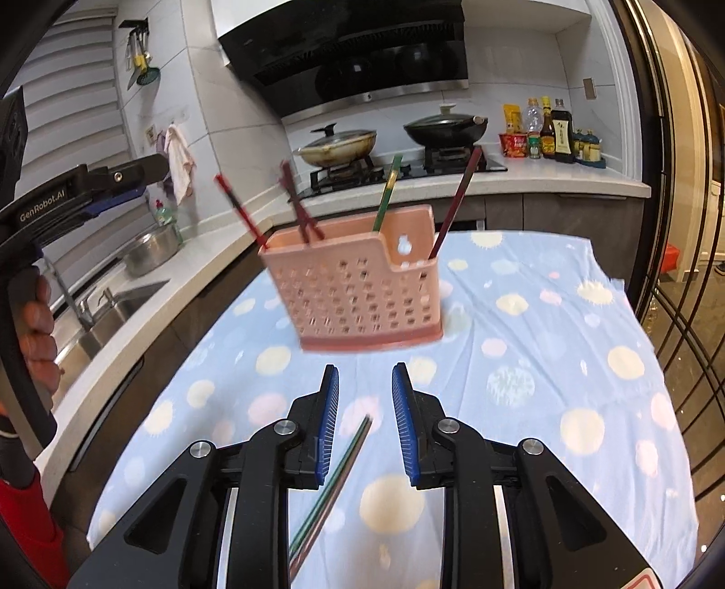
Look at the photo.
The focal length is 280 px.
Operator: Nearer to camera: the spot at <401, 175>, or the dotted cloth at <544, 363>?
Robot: the dotted cloth at <544, 363>
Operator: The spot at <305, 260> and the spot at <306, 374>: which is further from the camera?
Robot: the spot at <306, 374>
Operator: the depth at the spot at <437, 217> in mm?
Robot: 772 mm
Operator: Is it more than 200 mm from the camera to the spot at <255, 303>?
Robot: yes
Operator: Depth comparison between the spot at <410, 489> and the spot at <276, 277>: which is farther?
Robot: the spot at <276, 277>
